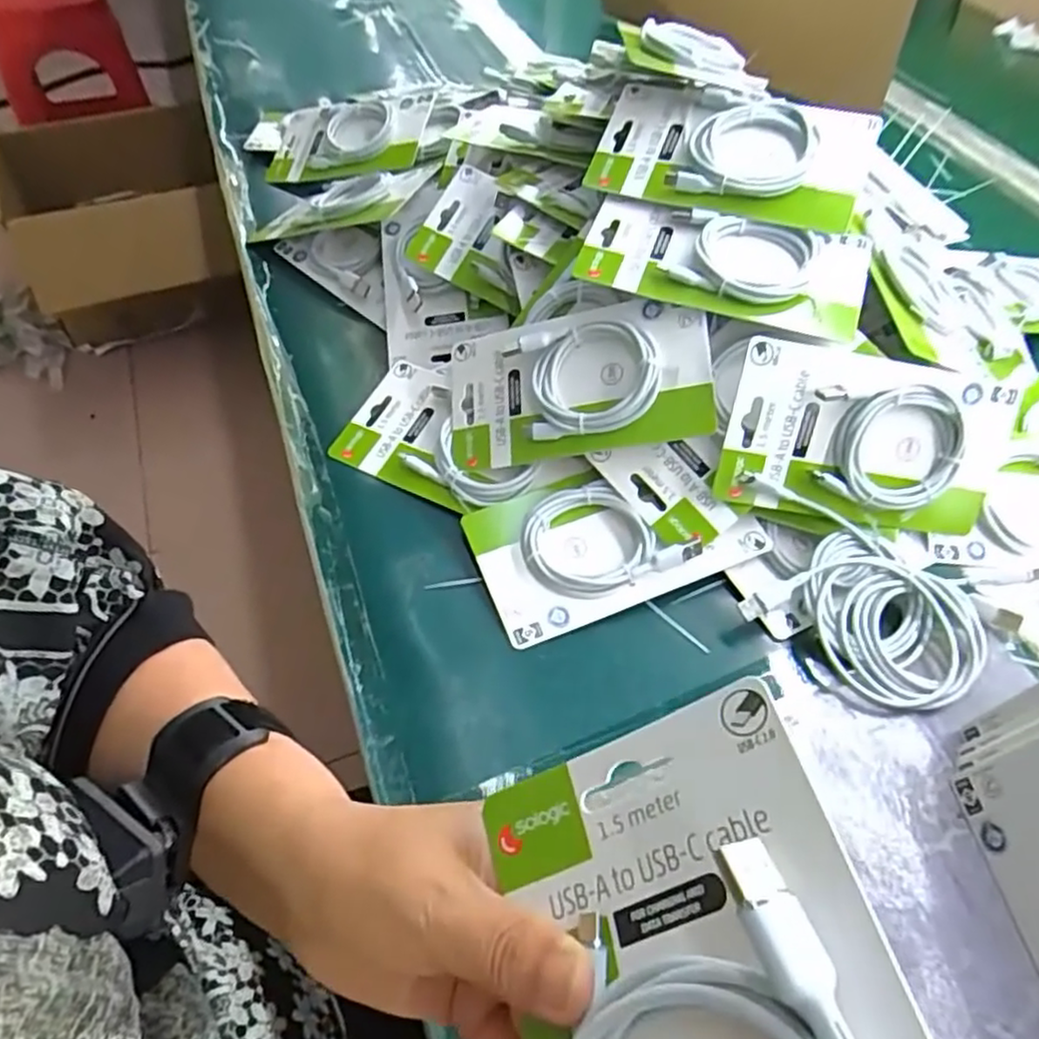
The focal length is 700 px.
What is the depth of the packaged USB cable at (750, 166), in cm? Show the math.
Edge pixels: (605, 129), (867, 174)
True span ≈ 18.1 cm
Apparent span = √((867 - 605)² + (174 - 129)²) = 266 px
Depth = focal length × true span / apparent span = 700 × 18.1 / 266 = 47.6 cm
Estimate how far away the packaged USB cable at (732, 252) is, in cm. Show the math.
Edge pixels: (579, 247), (864, 294)
True span ≈ 18.8 cm
Apparent span = √((864 - 579)² + (294 - 247)²) = 289 px
Depth = focal length × true span / apparent span = 700 × 18.8 / 289 = 45.5 cm
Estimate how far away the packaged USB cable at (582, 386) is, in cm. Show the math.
Edge pixels: (451, 403), (711, 361)
True span ≈ 17.4 cm
Apparent span = √((711 - 451)² + (403 - 361)²) = 263 px
Depth = focal length × true span / apparent span = 700 × 17.4 / 263 = 46.3 cm
